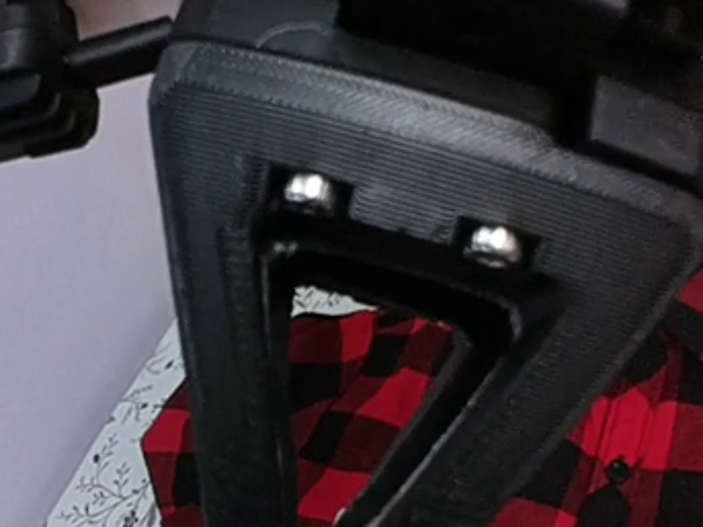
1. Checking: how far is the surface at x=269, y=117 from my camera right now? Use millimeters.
Maybe 62 millimeters.
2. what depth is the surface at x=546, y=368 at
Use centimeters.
7.0 centimeters, roughly.
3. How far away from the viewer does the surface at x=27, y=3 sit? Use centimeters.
9.6 centimeters or so.
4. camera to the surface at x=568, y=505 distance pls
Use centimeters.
I'd estimate 31.5 centimeters.
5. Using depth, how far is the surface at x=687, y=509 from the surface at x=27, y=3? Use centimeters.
Roughly 32.6 centimeters.
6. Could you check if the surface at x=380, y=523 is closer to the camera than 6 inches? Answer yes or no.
Yes.
